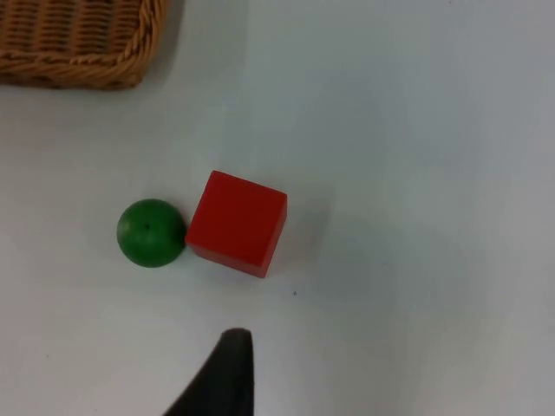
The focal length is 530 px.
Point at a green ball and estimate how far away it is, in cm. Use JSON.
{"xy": [152, 232], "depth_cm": 32.7}
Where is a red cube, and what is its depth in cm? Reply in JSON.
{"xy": [236, 222], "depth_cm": 32.0}
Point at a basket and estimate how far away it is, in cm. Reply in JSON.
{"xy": [79, 44], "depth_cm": 39.4}
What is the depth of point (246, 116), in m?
0.393
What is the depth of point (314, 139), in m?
0.388
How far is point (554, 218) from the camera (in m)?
0.371
